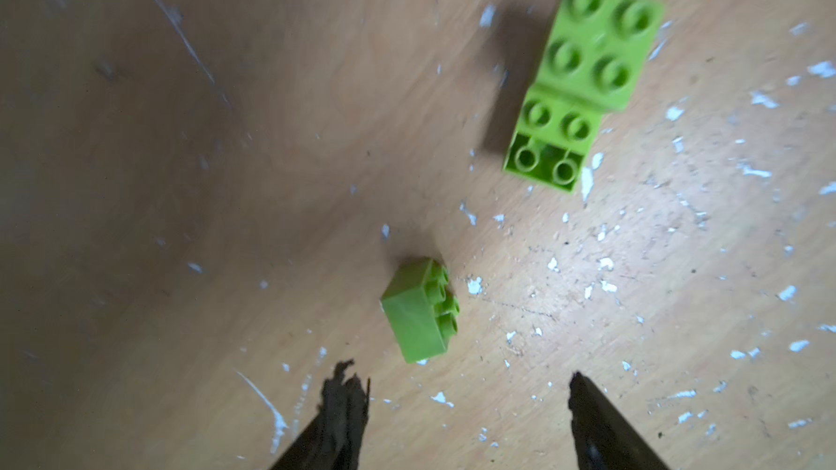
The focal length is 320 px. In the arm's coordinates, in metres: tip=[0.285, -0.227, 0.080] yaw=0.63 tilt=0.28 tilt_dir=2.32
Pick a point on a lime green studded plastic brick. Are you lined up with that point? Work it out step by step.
Lime green studded plastic brick: at (420, 307)
Going straight down, the gripper lands at: (465, 290)
Offset right in the picture ≈ -0.020 m
Offset up in the picture ≈ 0.005 m, ignoring height (the point only appears below the landing spot because of the viewpoint)
Picture right, in the arm's axes = (cos(yaw), sin(yaw)) = (cos(0.63), sin(0.63)) = (0.808, 0.589)
Picture up, in the arm's axes = (-sin(yaw), cos(yaw)) = (-0.589, 0.808)
Move = offset right · picture right + offset up · picture up = -0.020 · (0.808, 0.589) + 0.005 · (-0.589, 0.808) = (-0.019, -0.008) m
New position = tip + move = (0.285, -0.227) + (-0.019, -0.008) = (0.266, -0.235) m
Length of the move = √((-0.019)² + (-0.008)²) = 0.021 m
Lined up (within 0.02 m)? 0.021 ≥ 0.02, so no
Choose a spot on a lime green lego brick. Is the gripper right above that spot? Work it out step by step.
Lime green lego brick: at (607, 21)
Going straight down, the gripper lands at: (465, 290)
Offset right in the picture ≈ 0.046 m
Offset up in the picture ≈ 0.106 m
Picture right, in the arm's axes = (cos(yaw), sin(yaw)) = (cos(0.63), sin(0.63)) = (0.808, 0.589)
Picture up, in the arm's axes = (-sin(yaw), cos(yaw)) = (-0.589, 0.808)
Move = offset right · picture right + offset up · picture up = 0.046 · (0.808, 0.589) + 0.106 · (-0.589, 0.808) = (-0.025, 0.113) m
New position = tip + move = (0.285, -0.227) + (-0.025, 0.113) = (0.260, -0.114) m
Length of the move = √((-0.025)² + 0.113²) = 0.116 m
Lined up (within 0.02 m)? 0.116 ≥ 0.02, so no
